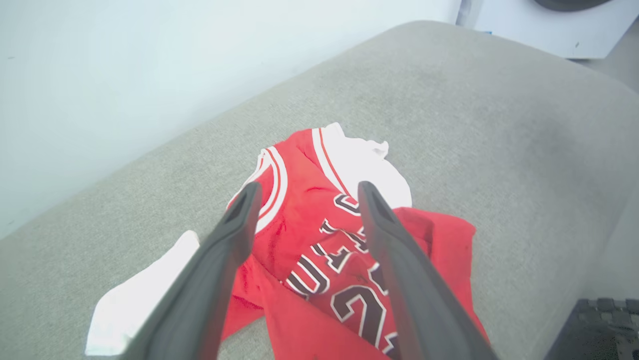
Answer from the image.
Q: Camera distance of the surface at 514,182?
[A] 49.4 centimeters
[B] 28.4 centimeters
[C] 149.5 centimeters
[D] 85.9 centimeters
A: [B] 28.4 centimeters
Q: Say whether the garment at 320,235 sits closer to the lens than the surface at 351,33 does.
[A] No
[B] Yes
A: [B] Yes
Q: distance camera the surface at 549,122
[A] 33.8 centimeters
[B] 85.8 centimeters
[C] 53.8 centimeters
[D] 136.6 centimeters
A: [A] 33.8 centimeters
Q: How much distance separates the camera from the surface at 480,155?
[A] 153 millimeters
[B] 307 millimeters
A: [B] 307 millimeters
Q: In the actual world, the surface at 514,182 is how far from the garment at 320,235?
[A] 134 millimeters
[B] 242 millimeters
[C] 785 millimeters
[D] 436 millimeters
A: [B] 242 millimeters
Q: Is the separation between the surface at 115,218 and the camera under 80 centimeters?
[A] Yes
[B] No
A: [A] Yes
